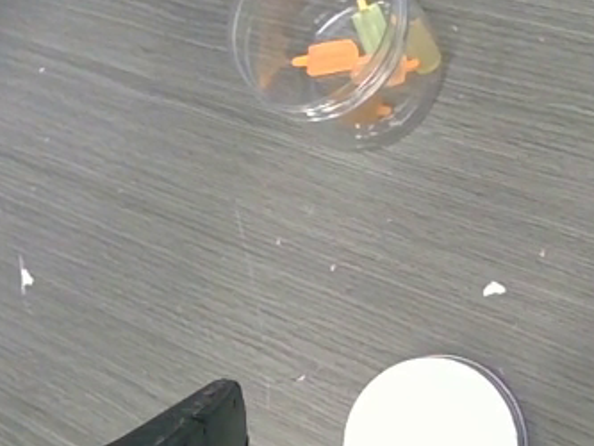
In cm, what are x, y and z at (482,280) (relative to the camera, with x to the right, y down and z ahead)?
(8.5, 2.6, 34.5)

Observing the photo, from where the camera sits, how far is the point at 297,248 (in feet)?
1.301

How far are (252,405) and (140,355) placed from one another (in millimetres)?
75

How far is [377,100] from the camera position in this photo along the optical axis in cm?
34.5

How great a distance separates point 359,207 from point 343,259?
0.027 meters

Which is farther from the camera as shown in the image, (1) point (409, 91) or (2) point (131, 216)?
(2) point (131, 216)

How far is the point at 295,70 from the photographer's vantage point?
36.6 centimetres

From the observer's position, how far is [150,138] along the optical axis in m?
0.459

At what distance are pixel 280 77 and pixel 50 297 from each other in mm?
199

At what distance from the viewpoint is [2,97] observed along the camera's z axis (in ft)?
1.714

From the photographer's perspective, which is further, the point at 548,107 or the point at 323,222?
the point at 323,222

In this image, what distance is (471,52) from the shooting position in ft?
1.228

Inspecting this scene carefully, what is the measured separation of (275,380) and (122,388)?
0.094 m

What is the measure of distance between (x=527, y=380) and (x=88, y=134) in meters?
0.294

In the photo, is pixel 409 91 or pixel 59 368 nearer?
pixel 409 91

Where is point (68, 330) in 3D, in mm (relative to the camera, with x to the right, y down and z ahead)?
(-125, 62, 456)

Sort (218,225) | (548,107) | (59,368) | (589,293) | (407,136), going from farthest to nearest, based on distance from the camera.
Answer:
(59,368)
(218,225)
(407,136)
(548,107)
(589,293)

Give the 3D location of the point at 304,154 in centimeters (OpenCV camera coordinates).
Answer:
(0.5, -3.4, 40.8)

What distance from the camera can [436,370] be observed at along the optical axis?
0.334 meters

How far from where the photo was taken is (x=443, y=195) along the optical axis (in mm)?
364

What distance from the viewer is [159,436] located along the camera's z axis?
115mm

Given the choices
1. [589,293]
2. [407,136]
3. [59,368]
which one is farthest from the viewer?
[59,368]

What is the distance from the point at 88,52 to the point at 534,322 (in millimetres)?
314
